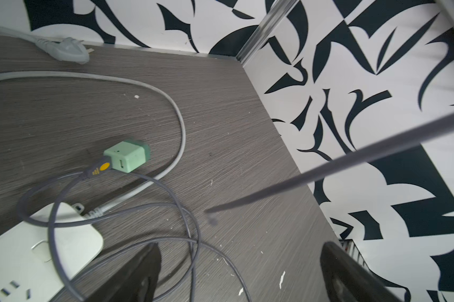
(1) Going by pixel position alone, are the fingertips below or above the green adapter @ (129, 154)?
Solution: below
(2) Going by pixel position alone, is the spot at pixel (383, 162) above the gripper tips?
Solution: yes
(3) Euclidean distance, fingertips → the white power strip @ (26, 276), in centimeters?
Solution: 22 cm
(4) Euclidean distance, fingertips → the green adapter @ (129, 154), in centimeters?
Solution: 22 cm
